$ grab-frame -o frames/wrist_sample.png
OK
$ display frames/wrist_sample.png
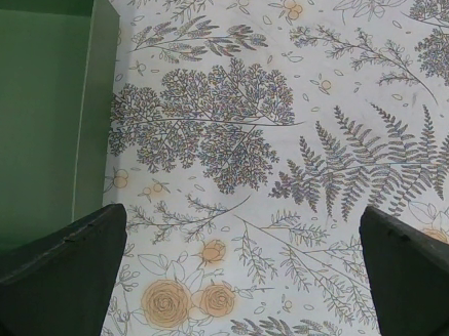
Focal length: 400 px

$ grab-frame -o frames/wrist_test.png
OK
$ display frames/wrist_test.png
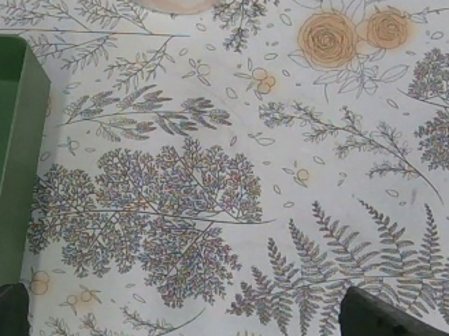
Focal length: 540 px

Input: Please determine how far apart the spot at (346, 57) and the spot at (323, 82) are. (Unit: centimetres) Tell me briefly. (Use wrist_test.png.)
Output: roughly 2.3 centimeters
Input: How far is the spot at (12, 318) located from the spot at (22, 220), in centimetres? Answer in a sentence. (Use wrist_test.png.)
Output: I'd say 19.6 centimeters.
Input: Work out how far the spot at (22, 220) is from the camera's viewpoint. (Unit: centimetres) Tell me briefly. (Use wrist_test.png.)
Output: Approximately 31.4 centimeters.
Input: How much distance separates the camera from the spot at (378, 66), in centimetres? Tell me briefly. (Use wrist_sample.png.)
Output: Roughly 31.4 centimeters.
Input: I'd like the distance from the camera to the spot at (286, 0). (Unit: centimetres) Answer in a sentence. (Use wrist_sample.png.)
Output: Its depth is about 31.7 centimeters.
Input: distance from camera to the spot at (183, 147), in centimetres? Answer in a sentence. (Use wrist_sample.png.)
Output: That's 32.0 centimeters.
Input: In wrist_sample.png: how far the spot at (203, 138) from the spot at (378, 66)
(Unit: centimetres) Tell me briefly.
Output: About 15.2 centimeters, straight-line.
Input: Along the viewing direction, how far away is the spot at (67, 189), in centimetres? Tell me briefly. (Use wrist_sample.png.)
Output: 32.3 centimeters, roughly.
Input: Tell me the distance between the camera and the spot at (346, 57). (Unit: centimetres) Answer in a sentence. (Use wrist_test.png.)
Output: I'd estimate 36.7 centimeters.
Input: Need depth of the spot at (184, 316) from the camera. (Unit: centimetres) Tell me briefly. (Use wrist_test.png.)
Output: Roughly 32.4 centimeters.
